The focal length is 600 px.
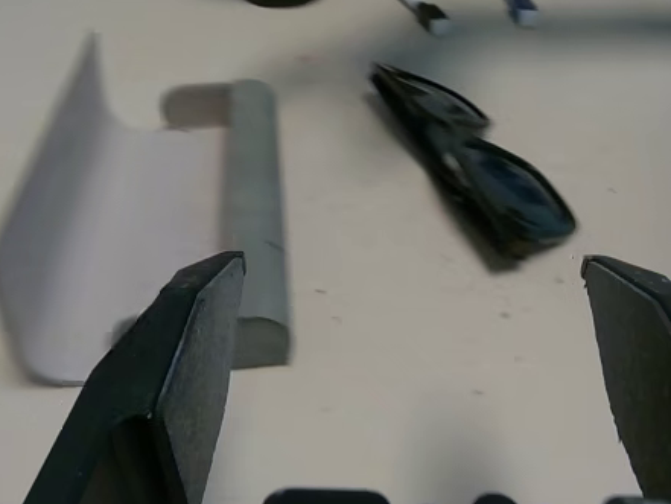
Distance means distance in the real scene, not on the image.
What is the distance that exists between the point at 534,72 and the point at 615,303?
10.83 inches

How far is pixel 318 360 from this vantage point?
7.99 inches

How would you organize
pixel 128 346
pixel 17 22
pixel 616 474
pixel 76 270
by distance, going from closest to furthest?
pixel 128 346, pixel 616 474, pixel 76 270, pixel 17 22

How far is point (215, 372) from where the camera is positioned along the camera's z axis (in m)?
0.102

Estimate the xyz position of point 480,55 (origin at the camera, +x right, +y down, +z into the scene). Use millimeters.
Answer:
(90, -122, 362)

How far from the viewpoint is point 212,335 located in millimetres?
101

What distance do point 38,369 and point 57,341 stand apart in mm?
10

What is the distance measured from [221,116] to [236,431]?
0.168m

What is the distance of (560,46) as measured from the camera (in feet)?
1.207

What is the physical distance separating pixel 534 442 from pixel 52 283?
165 millimetres

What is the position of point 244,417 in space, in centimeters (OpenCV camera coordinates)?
(-2.8, 5.1, 18.8)

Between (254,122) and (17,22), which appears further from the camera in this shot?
(17,22)

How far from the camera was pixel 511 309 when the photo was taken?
216 millimetres

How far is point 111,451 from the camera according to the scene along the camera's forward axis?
0.240 feet

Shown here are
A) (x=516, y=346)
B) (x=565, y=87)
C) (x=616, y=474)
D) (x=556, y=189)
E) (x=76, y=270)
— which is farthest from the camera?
(x=565, y=87)

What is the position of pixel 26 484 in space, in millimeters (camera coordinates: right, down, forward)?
(-87, 66, 175)

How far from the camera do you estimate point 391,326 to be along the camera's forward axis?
0.212 metres

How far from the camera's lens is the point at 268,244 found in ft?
0.692

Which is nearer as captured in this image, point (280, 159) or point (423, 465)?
point (423, 465)

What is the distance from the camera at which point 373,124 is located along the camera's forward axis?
0.307 meters

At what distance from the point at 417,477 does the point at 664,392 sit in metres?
0.099

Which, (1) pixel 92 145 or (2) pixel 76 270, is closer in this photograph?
(2) pixel 76 270

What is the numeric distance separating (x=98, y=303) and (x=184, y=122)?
118 mm
